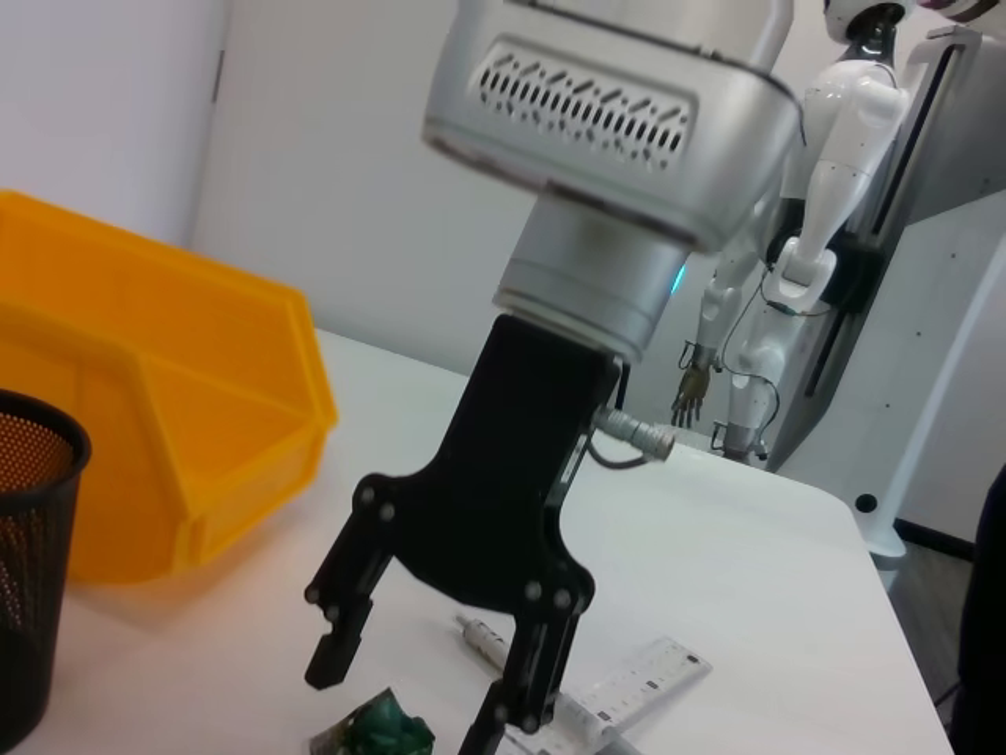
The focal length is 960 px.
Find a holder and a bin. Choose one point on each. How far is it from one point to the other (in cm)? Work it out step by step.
Holder: pixel (24, 551), depth ~ 30.2 cm
Bin: pixel (159, 427), depth ~ 38.0 cm
Gap across the image ~ 3.8 cm
Depth gap = 38.0 - 30.2 = 7.8 cm
Straight-line distance = sqrt(gap across the image**2 + depth gap**2) = sqrt(3.8**2 + 7.8**2) = 8.7 cm
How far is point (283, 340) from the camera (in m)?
0.503
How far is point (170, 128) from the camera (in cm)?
78.7
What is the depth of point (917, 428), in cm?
200.0
